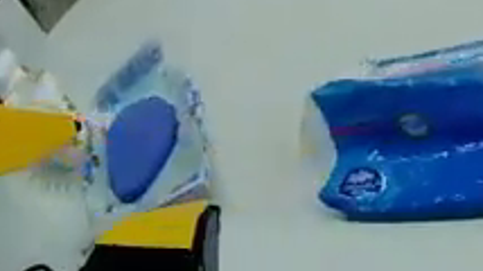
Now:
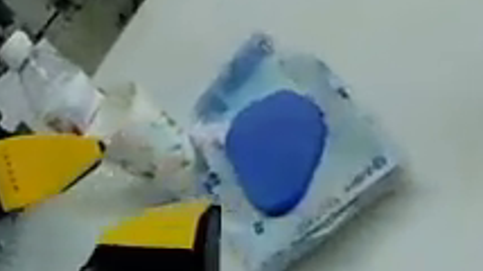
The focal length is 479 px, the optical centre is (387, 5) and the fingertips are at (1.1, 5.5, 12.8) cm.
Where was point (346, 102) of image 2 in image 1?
[194, 119]
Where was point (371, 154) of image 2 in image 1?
[194, 169]
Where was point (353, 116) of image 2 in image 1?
[196, 132]
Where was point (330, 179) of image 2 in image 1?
[165, 182]
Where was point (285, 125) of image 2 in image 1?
[148, 128]
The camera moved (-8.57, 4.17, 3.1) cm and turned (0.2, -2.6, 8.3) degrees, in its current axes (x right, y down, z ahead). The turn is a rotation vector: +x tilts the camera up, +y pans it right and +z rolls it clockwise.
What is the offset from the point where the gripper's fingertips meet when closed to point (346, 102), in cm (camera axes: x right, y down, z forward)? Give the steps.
Match in image 1: (194, 119)
Lens distortion: too large to triangulate
Estimated depth ≈ 28.9 cm
Right of the camera = (x - centre x) · depth / focal length = (346 - 387) · 28.9 / 479 = -2.5 cm
Down from the camera = (y - centre y) · depth / focal length = (102 - 5) · 28.9 / 479 = 5.9 cm
Offset = (right, down, depth) - fingertips = (-2.5, 5.9, 28.9) - (1.1, 5.5, 12.8) = (-3.6, 0.4, 16.1) cm
Between the fingers? no
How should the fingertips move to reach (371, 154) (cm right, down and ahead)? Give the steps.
Match in image 1: (194, 169)
Lens distortion: too large to triangulate
Estimated depth ≈ 25.0 cm
Right of the camera ≈ -0.9 cm
Down from the camera ≈ 8.1 cm
Offset = (right, down, depth) - fingertips = (-0.9, 8.1, 25.0) - (1.1, 5.5, 12.8) = (-2.0, 2.6, 12.2) cm
Between the fingers? no
